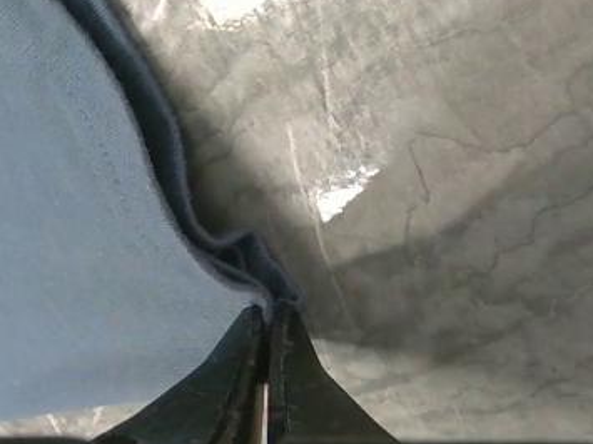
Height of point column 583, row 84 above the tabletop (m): 0.000
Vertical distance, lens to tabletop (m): 0.097
